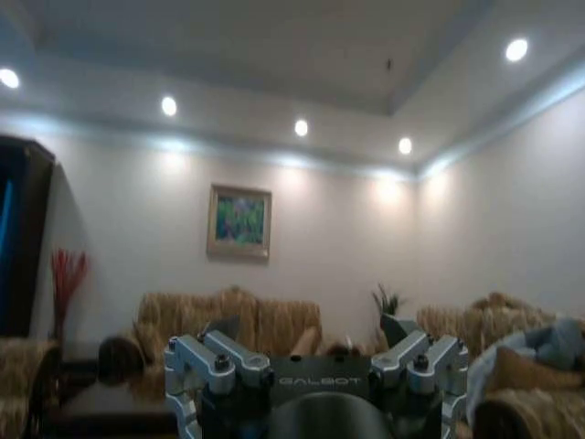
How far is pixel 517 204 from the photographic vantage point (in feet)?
9.15

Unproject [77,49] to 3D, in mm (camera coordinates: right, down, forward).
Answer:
(-2026, -1220, 2712)

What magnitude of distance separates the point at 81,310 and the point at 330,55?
337.5cm

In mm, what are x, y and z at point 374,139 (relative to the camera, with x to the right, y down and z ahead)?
(1033, -837, 3834)

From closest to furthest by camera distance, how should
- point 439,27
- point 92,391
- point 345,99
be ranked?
point 92,391
point 439,27
point 345,99

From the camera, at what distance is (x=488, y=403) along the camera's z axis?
140.1 centimetres

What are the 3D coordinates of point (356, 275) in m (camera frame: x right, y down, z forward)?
(0.851, 0.524, 4.053)

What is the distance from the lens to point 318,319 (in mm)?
3540

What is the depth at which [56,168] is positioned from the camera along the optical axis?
11.254 ft

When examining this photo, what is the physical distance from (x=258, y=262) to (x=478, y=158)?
276.7 cm

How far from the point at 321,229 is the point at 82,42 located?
2.99m

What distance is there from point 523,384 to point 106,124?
437.8 cm

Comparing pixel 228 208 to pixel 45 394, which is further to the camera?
pixel 228 208

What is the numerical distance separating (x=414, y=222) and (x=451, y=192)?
2.424 ft

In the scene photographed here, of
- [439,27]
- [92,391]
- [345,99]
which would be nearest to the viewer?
[92,391]

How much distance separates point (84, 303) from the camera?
10.825 feet

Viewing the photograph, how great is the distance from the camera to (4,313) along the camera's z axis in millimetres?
2878

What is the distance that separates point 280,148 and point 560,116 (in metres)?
2.94

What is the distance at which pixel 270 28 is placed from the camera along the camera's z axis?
8.190ft

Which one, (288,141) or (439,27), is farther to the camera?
(288,141)

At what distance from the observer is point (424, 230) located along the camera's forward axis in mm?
4143

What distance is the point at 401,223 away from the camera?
4.31 m

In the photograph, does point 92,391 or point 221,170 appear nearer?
point 92,391
